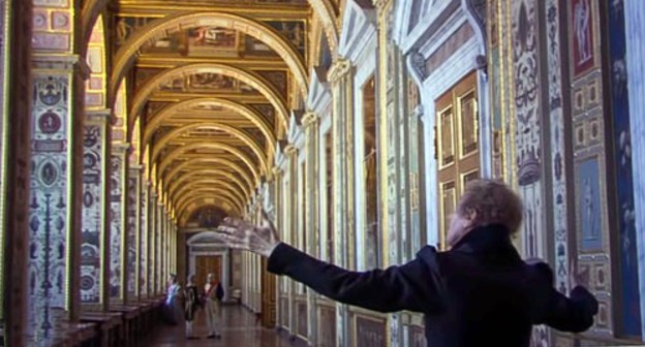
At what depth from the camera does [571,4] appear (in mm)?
4715

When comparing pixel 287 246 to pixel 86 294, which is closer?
pixel 287 246

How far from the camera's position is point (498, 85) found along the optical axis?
19.3 feet

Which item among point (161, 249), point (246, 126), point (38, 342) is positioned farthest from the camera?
point (161, 249)

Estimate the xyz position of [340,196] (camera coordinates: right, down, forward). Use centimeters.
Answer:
(25, 33, 1294)

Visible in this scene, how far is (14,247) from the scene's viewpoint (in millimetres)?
7262

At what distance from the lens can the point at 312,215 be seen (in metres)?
16.8

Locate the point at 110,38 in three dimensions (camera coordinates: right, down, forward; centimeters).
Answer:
(-378, -240, 1648)

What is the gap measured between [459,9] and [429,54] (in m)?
1.28

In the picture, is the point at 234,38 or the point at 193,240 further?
the point at 193,240

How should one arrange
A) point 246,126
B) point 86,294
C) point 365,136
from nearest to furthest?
point 365,136
point 86,294
point 246,126

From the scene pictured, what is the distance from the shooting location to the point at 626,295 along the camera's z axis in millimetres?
4207

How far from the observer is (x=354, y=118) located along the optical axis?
39.7 ft

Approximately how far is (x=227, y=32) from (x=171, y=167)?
56.4ft

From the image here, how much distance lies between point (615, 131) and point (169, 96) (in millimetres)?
21349

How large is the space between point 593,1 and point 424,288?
97.8 inches

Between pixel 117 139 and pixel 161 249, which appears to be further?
pixel 161 249

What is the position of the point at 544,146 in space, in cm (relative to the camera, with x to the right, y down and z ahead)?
(119, -15, 498)

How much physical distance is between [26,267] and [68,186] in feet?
13.5

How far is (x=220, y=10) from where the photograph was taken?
56.3ft

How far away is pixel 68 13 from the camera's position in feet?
39.4

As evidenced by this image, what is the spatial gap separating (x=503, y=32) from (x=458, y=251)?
3407mm

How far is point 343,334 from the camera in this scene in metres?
12.5
